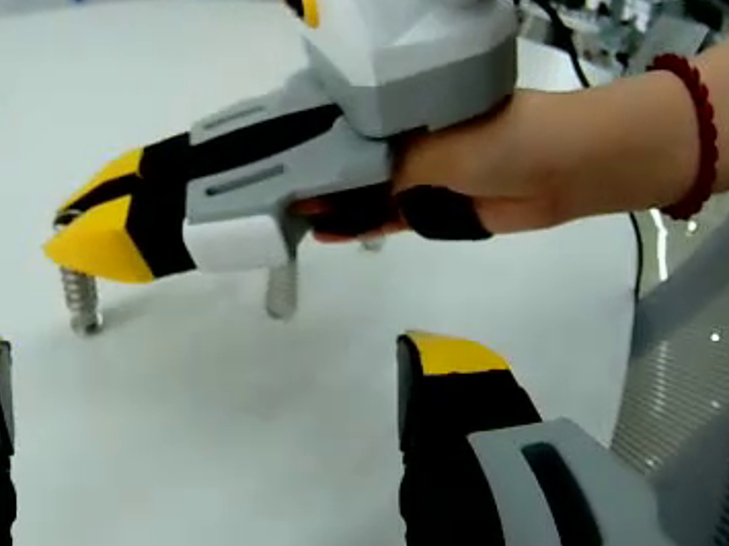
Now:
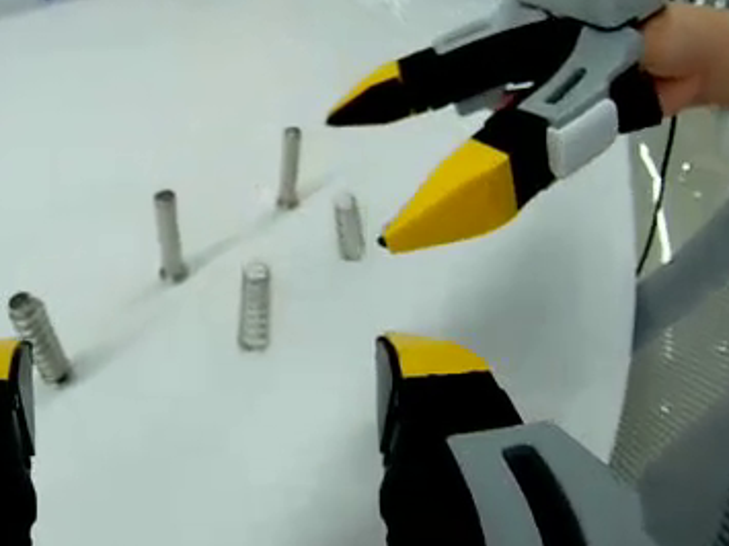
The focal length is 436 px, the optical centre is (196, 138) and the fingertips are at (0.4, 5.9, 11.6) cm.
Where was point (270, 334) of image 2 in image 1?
[294, 304]
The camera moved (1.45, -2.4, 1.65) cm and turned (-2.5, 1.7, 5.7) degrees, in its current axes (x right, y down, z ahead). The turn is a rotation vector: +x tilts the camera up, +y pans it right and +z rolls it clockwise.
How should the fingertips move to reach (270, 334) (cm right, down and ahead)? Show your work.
Same point in image 1: (294, 304)
Lens distortion: too large to triangulate
Depth by eye ≈ 20.2 cm
Right of the camera ≈ 3.7 cm
Down from the camera ≈ 9.9 cm
From the fingertips = (right, down, depth) − fingertips = (3.7, 9.9, 20.2) − (0.4, 5.9, 11.6) = (3.3, 4.0, 8.6) cm
Would the fingertips close on that exact spot? no
